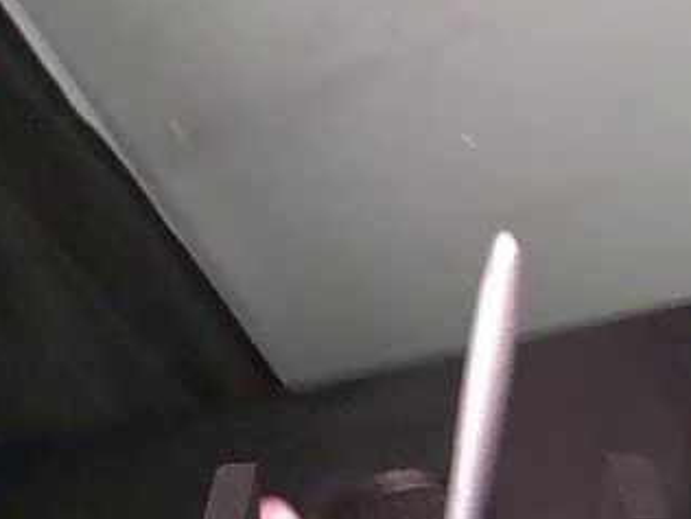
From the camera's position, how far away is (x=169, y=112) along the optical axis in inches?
38.42

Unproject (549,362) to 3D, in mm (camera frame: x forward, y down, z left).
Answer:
(486, 57, -114)

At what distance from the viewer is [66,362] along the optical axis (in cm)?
103.6

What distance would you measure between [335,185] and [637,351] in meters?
0.521

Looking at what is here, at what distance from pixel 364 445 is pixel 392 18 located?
1.398 ft

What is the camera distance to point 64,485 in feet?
2.472

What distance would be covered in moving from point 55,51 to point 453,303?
0.545 metres

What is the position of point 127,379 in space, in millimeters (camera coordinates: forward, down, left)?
(1071, 144, 263)

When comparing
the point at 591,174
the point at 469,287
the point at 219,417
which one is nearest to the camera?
the point at 219,417

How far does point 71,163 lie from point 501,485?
2.370ft

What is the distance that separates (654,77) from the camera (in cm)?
71.7

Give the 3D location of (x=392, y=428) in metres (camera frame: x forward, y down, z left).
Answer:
(0.529, 0.100, -0.029)

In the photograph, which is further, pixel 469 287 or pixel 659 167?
pixel 469 287

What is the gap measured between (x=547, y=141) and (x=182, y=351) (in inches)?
20.69

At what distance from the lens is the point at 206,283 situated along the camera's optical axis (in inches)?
41.92

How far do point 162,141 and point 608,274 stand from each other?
0.522 metres

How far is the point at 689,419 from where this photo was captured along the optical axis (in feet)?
1.314

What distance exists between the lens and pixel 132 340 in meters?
1.067

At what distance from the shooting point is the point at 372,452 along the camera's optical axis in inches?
20.48

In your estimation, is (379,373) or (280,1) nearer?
(379,373)

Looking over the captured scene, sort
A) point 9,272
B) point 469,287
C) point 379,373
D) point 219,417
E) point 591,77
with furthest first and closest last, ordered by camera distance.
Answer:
point 9,272, point 469,287, point 591,77, point 219,417, point 379,373

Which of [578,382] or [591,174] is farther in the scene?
[591,174]

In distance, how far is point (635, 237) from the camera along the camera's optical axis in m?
0.812
